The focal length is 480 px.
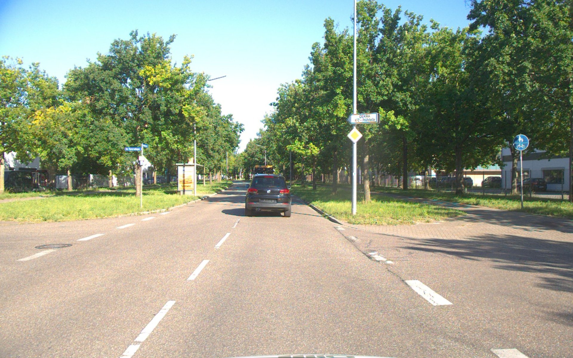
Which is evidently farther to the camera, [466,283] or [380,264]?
[380,264]

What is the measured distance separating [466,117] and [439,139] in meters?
13.1

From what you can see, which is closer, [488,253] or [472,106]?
[488,253]

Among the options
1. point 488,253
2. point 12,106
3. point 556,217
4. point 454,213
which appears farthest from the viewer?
point 12,106

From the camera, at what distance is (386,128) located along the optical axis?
2257 cm

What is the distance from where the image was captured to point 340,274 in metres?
7.81

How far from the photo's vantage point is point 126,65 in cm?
2704

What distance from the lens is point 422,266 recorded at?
843cm

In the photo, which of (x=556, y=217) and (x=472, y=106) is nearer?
(x=556, y=217)

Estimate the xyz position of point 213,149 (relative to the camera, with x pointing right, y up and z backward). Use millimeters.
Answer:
(-8900, 2947, -54943)

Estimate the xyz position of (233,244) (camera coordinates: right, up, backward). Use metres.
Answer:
(-1.33, -1.50, -11.03)

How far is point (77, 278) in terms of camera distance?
24.5 ft

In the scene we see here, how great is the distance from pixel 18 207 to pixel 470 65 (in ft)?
71.8

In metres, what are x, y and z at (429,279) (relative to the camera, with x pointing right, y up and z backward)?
(2.11, -1.51, -7.36)

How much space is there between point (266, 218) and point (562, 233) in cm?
986

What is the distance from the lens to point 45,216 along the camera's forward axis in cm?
1899

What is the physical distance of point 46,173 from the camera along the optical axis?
172 feet

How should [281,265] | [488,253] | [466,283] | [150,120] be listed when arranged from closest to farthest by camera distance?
[466,283]
[281,265]
[488,253]
[150,120]

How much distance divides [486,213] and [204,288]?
47.2 ft

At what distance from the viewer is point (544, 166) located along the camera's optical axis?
54.5 m

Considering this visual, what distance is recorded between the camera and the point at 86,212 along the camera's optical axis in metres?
20.1

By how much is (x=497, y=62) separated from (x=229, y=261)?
13865 mm

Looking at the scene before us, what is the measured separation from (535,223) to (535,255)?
6.42m
